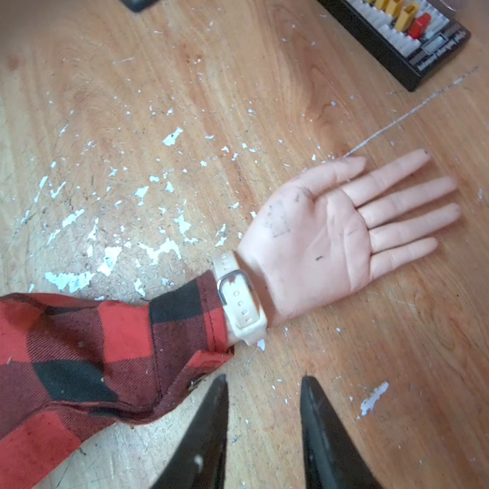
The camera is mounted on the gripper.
Tallying items from right to left across the image, does the cream strap at x=245, y=316 get tallied before the red sleeve at x=34, y=369?
yes
If some code reports x(the red sleeve at x=34, y=369) > x(the cream strap at x=245, y=316) for this photo, which way across the image, left or right, does its x-axis run?
left
